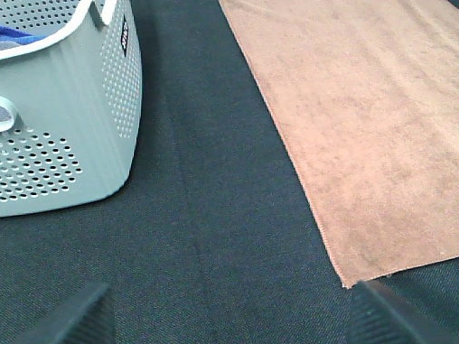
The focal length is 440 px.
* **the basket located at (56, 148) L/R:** left
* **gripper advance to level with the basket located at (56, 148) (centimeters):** 29.3
